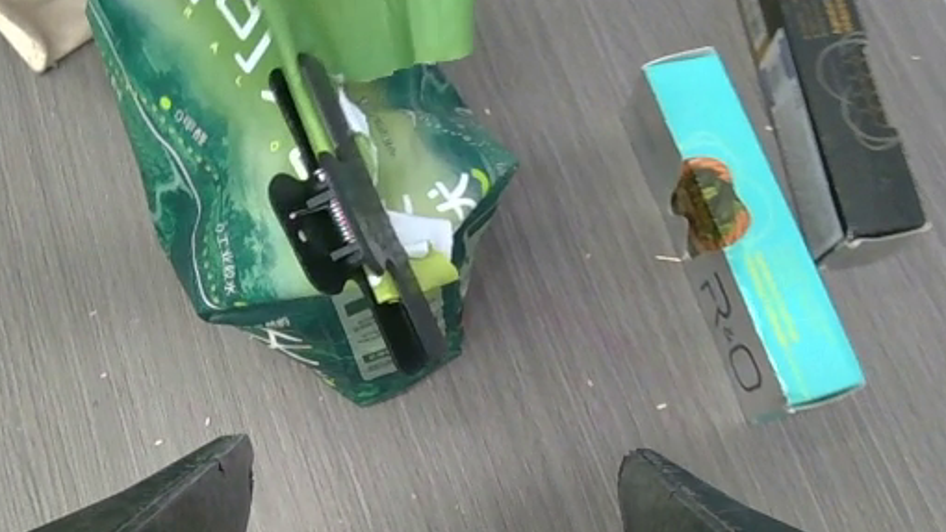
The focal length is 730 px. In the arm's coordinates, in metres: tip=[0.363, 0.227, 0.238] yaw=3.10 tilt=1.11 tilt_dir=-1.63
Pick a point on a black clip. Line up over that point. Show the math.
Black clip: at (334, 219)
Where the gripper would land: (416, 509)
Error right in the image ≈ -0.027 m
Error up in the image ≈ 0.074 m
Image right, in the arm's axes = (cos(yaw), sin(yaw)) = (cos(3.10), sin(3.10)) = (-0.999, 0.042)
Image up, in the arm's axes = (-sin(yaw), cos(yaw)) = (-0.042, -0.999)
Move = error right × image right + error up × image up = -0.027 × (-0.999, 0.042) + 0.074 × (-0.042, -0.999) = (0.024, -0.075) m
Goal = tip + move = (0.363, 0.227) + (0.024, -0.075) = (0.387, 0.152) m
Length of the move = √(0.024² + (-0.075)²) = 0.079 m
Lined up to begin with (within 0.02 m)? 0.079 ≥ 0.02, so no
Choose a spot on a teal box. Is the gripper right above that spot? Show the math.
Teal box: at (791, 362)
Where the gripper would land: (416, 509)
Error right in the image ≈ 0.171 m
Error up in the image ≈ 0.067 m
Image right, in the arm's axes = (cos(yaw), sin(yaw)) = (cos(3.10), sin(3.10)) = (-0.999, 0.042)
Image up, in the arm's axes = (-sin(yaw), cos(yaw)) = (-0.042, -0.999)
Move = error right × image right + error up × image up = 0.171 × (-0.999, 0.042) + 0.067 × (-0.042, -0.999) = (-0.174, -0.060) m
Goal = tip + move = (0.363, 0.227) + (-0.174, -0.060) = (0.189, 0.167) m
Length of the move = √((-0.174)² + (-0.060)²) = 0.184 m
Lined up (within 0.02 m)? 0.184 ≥ 0.02, so no
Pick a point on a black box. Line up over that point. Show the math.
Black box: at (854, 191)
Where the gripper would land: (416, 509)
Error right in the image ≈ 0.211 m
Error up in the image ≈ 0.153 m
Image right, in the arm's axes = (cos(yaw), sin(yaw)) = (cos(3.10), sin(3.10)) = (-0.999, 0.042)
Image up, in the arm's axes = (-sin(yaw), cos(yaw)) = (-0.042, -0.999)
Move = error right × image right + error up × image up = 0.211 × (-0.999, 0.042) + 0.153 × (-0.042, -0.999) = (-0.217, -0.144) m
Goal = tip + move = (0.363, 0.227) + (-0.217, -0.144) = (0.146, 0.083) m
Length of the move = √((-0.217)² + (-0.144)²) = 0.260 m
Lined up to begin with (within 0.02 m)? 0.260 ≥ 0.02, so no
